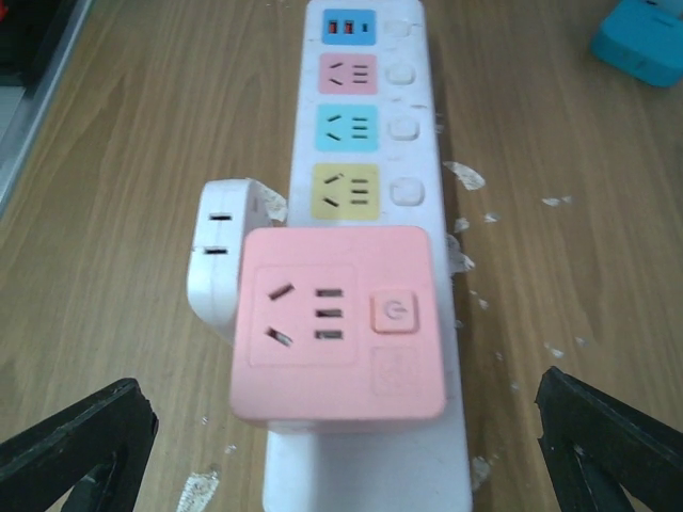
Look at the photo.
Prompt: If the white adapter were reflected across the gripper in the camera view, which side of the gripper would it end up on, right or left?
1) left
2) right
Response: 2

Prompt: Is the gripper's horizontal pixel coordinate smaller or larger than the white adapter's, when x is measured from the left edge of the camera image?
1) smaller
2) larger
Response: 2

